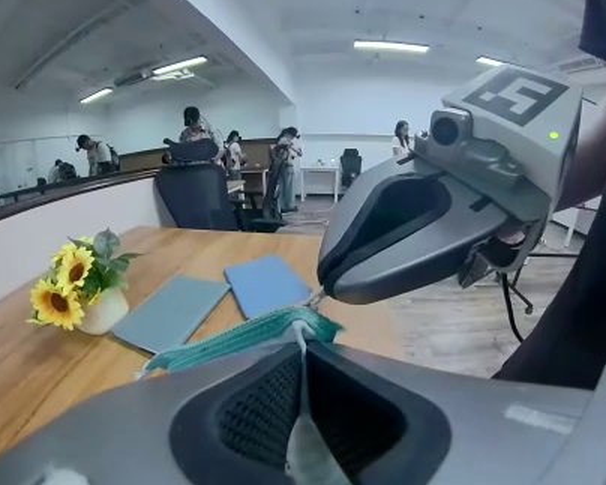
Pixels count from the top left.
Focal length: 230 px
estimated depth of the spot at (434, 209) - 11.6 cm
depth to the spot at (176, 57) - 327.4 cm
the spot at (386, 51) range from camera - 318.0 cm
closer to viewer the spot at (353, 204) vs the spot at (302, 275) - the spot at (353, 204)
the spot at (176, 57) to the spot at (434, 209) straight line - 538.0 cm
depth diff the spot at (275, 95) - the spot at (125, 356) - 324.0 cm
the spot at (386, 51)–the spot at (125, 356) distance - 496.6 cm
